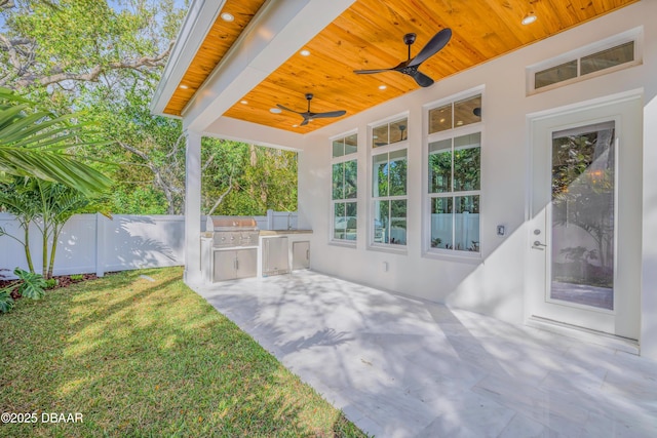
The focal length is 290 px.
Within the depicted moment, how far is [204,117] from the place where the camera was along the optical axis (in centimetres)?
439

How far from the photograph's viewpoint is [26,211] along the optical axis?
447cm

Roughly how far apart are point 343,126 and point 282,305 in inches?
138

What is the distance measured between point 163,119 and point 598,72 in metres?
9.59

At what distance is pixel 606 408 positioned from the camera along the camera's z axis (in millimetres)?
1860

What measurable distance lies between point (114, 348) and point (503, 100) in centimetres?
476

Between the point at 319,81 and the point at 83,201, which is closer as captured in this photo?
the point at 319,81

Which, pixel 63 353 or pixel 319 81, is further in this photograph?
pixel 319 81

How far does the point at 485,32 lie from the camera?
2.97m

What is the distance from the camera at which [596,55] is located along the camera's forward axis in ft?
9.28

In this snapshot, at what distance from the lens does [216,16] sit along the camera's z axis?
8.74 ft

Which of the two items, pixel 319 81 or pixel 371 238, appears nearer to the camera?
pixel 319 81

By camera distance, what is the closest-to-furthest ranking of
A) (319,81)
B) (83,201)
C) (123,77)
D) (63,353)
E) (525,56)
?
1. (63,353)
2. (525,56)
3. (319,81)
4. (83,201)
5. (123,77)

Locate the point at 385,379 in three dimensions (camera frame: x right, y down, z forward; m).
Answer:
(0.43, 1.20, 2.19)

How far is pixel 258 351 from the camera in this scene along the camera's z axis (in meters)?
2.59

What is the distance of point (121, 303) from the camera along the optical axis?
12.7ft

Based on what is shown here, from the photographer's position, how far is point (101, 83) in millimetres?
7855

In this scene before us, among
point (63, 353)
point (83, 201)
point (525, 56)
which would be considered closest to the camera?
point (63, 353)

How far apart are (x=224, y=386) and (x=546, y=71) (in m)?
4.30

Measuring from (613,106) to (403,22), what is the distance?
214 cm

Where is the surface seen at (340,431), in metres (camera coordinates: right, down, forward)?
(0.07, 1.20, 1.64)

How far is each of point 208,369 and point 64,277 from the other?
15.4 feet

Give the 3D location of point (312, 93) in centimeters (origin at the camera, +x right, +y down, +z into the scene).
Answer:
(-24, -192, 447)
